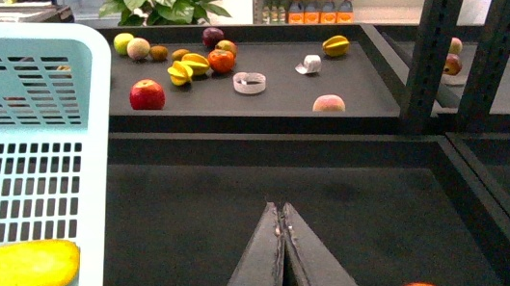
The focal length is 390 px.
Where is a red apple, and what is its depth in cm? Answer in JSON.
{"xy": [147, 95], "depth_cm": 98.0}
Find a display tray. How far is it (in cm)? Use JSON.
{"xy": [402, 213], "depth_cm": 68.6}
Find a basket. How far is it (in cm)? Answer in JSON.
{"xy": [20, 91], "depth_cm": 41.9}
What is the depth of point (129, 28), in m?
1.494
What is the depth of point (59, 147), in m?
0.510
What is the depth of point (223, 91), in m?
1.103
